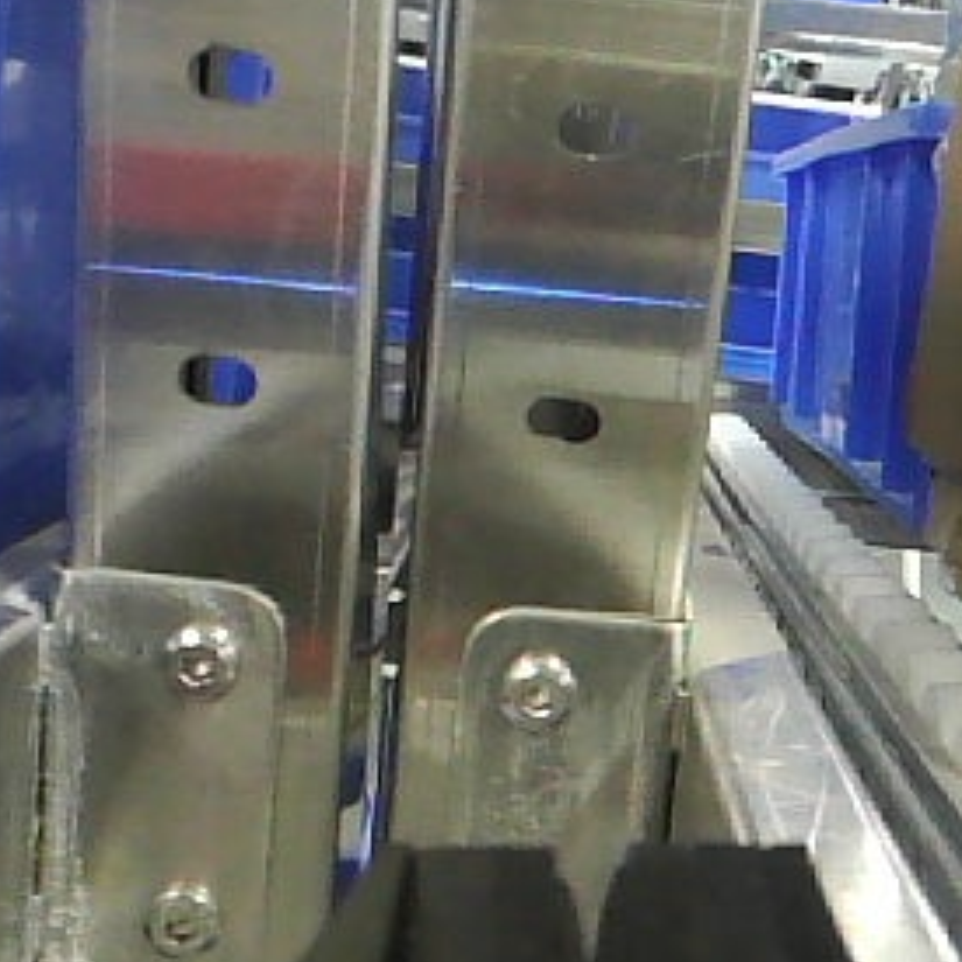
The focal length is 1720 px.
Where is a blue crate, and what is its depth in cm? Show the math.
Location: (858, 183)
Opposite edges: (846, 459), (864, 124)
Apparent span = √((864 − 846)² + (459 − 124)²) = 335 px
Actual span ≈ 15.0 cm
Distance from the camera = focal length × actual span / apparent span = 1720 × 15.0 / 335 = 77.0 cm
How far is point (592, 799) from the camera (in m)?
0.286
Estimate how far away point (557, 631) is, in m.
0.285
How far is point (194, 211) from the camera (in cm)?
26.1
